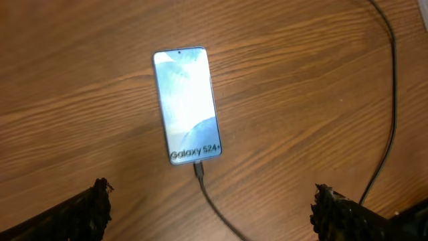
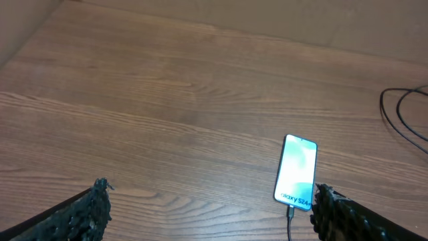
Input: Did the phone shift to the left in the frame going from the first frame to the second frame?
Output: no
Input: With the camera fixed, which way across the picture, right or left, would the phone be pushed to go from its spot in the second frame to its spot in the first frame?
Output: left
